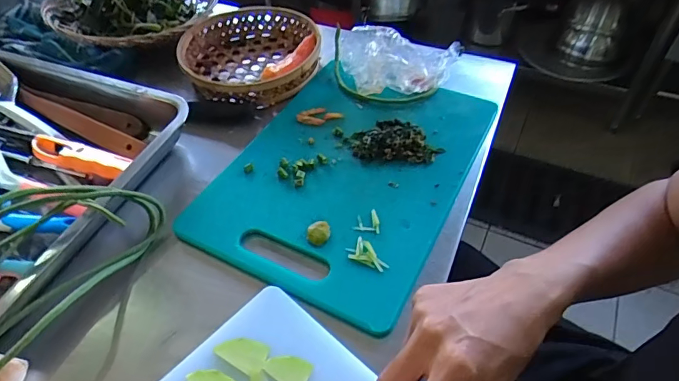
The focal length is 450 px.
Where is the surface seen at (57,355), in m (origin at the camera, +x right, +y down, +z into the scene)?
(-0.255, 0.149, 0.410)

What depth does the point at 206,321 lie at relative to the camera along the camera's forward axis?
424mm

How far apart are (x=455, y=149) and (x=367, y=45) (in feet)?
0.58

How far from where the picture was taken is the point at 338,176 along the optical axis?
1.704 ft

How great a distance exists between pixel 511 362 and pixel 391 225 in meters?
0.20

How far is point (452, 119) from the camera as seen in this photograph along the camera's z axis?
586 mm

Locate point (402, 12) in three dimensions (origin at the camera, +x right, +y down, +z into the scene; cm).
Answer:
(32.2, -91.1, 232.3)

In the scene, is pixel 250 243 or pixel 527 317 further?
pixel 250 243

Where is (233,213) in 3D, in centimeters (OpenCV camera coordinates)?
(-11.3, 2.4, 48.5)

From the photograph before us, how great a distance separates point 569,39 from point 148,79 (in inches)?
86.89

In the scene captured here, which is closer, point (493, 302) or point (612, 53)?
point (493, 302)

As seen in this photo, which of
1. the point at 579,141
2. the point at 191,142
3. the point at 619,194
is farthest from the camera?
the point at 579,141

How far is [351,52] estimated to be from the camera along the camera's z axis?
24.28 inches

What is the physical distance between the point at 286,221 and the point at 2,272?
26.8cm

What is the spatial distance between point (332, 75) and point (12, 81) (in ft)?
1.43

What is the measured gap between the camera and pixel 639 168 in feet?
5.92

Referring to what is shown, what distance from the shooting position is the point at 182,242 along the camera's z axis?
1.553 feet

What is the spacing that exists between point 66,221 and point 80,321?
4.34 inches

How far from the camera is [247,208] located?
48.8cm

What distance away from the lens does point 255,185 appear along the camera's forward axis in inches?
20.09

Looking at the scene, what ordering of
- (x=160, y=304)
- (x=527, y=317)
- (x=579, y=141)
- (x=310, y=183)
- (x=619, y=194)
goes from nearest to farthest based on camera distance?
(x=527, y=317) < (x=160, y=304) < (x=310, y=183) < (x=619, y=194) < (x=579, y=141)

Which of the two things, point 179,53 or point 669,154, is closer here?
point 179,53

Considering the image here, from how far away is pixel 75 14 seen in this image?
0.70 meters
